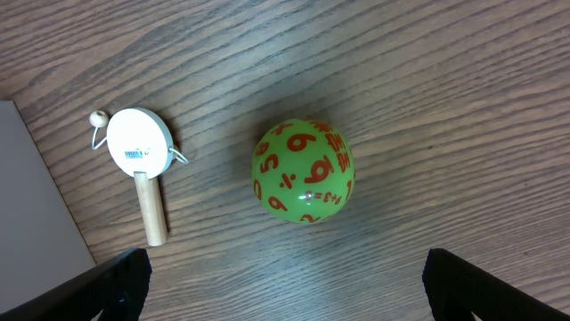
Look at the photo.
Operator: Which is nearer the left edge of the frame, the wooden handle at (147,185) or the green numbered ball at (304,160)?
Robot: The wooden handle.
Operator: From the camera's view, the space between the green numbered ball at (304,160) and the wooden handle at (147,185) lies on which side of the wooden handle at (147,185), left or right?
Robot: Right.
